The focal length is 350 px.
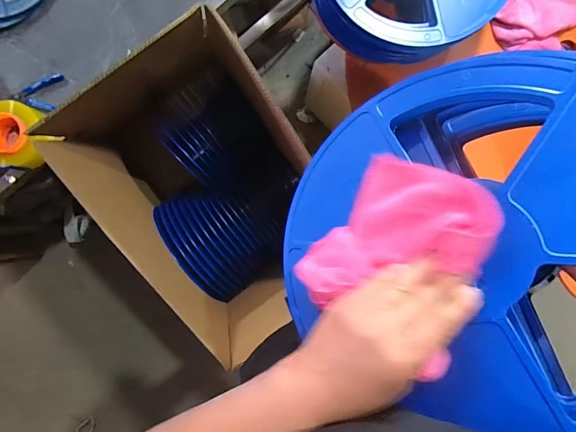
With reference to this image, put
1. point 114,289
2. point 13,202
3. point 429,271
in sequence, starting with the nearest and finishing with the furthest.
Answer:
point 429,271
point 13,202
point 114,289

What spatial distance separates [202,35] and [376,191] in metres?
0.569

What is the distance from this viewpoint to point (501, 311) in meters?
0.271

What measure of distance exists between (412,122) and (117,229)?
1.756 ft

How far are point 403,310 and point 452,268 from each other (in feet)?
0.174

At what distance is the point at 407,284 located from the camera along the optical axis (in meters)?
0.275

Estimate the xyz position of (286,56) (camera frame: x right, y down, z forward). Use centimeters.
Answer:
(-0.7, -53.8, 119.2)

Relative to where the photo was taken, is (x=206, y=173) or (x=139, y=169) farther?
(x=139, y=169)

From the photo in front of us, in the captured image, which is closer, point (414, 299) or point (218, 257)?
point (414, 299)

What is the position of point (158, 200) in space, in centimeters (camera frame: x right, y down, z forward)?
(-38.0, -4.5, 101.8)

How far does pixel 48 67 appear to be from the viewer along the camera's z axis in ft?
2.330

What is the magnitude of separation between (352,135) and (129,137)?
29.79 inches

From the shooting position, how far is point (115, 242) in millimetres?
606

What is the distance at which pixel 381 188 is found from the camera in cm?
32.3

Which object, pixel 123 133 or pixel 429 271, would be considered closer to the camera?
pixel 429 271

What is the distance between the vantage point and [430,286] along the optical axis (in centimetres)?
27.4

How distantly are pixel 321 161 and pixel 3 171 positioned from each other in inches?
28.51

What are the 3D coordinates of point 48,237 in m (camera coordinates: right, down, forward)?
(-0.755, 0.067, 1.082)

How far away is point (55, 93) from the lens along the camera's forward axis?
713mm

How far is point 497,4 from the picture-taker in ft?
1.908

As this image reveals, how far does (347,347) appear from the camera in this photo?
9.89 inches

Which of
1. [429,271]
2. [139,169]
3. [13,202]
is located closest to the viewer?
[429,271]

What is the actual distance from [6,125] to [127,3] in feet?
1.136
